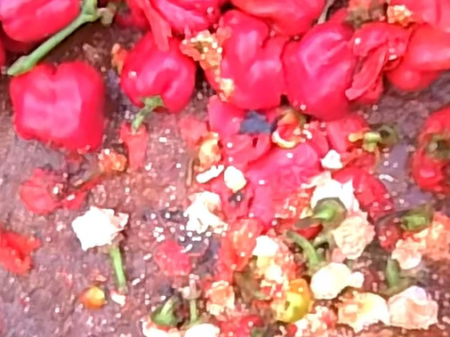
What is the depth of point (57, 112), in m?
0.549
